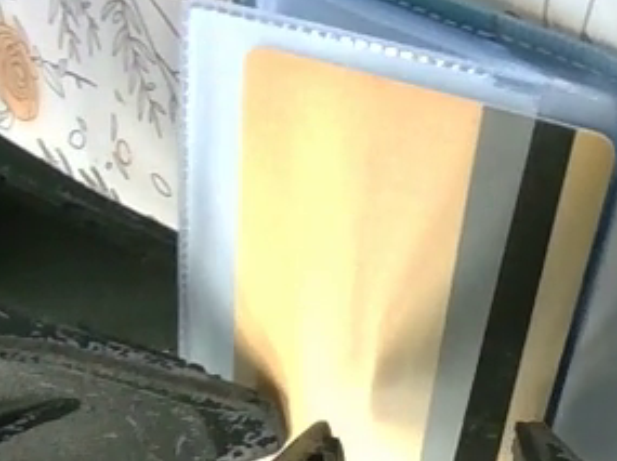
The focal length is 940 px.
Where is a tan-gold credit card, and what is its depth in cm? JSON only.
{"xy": [421, 198], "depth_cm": 13.4}
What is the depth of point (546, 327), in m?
0.138
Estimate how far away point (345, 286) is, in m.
0.147
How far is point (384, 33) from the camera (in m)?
0.139
